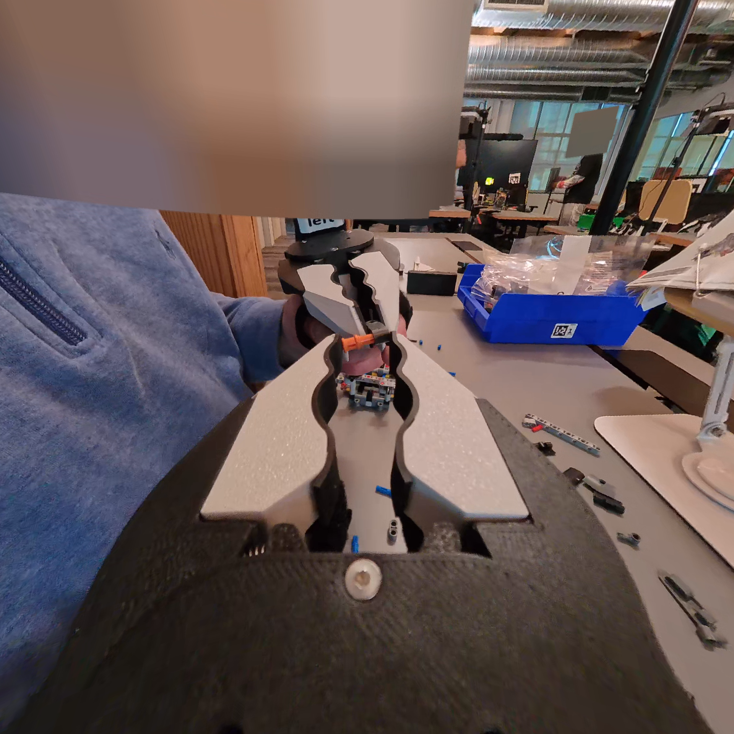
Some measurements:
Q1. What's the depth of the surface at x=606, y=430 in this frame? Round it.
A1. Around 0.39 meters.

Q2. How far away does the surface at x=715, y=44 sit from the point where this was shot? Round it.
A2. Around 4.62 meters.

Q3. So how far away from us is the surface at x=21, y=321 in this picture? Round it.
A3. Around 0.16 meters.

Q4. quick q: the surface at x=694, y=652 farther from cam than the surface at x=155, y=494? Yes or no?
A4. Yes.

Q5. Could you estimate how far the surface at x=367, y=308 is from the camera? Round it.
A5. Around 0.21 meters.

Q6. Checking: how far is the surface at x=676, y=661 from my camera right now? Round it.
A6. Around 0.20 meters.

Q7. How far is the surface at x=606, y=430 located from the surface at x=155, y=494? Round it.
A7. Around 0.48 meters.

